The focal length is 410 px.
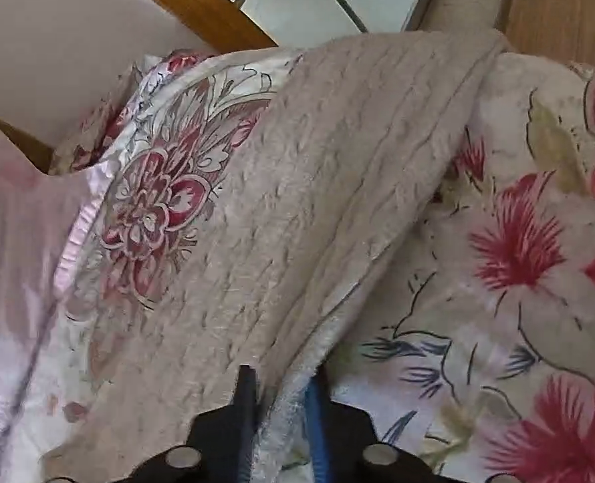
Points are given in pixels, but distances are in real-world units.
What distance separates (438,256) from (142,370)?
5.65 inches

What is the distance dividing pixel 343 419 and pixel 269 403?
0.03 m

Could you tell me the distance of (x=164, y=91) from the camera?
0.29 m

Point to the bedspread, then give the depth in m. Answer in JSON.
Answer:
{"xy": [583, 274], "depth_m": 0.094}

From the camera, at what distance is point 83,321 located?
0.24 metres

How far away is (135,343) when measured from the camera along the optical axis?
0.20 meters

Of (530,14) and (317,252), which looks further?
(530,14)

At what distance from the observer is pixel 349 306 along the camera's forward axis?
118 millimetres

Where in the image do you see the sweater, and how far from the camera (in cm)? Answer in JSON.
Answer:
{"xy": [283, 214], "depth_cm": 15.9}

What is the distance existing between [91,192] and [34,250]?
6.6 cm

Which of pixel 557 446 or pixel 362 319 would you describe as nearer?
pixel 557 446

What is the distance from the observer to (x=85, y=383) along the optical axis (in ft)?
0.70

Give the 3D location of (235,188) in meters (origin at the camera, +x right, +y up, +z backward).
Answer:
(-0.028, 0.025, -0.189)

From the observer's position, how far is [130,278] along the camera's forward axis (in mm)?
226

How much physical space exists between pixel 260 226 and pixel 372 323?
6.3 centimetres

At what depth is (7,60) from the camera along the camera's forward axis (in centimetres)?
30.0

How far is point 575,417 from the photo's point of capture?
0.263ft

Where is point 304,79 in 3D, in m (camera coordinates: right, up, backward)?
(0.004, 0.080, -0.192)
